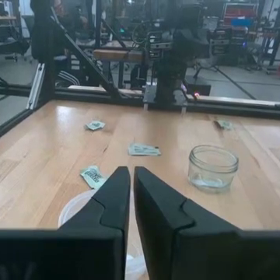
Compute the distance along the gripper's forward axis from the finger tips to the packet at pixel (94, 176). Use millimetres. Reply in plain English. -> Around 266mm to go.
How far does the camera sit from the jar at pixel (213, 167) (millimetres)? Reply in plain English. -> Roughly 364mm from the viewpoint.
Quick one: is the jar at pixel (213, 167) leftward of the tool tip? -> No
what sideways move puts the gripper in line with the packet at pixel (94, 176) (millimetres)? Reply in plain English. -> Approximately 31mm to the left.
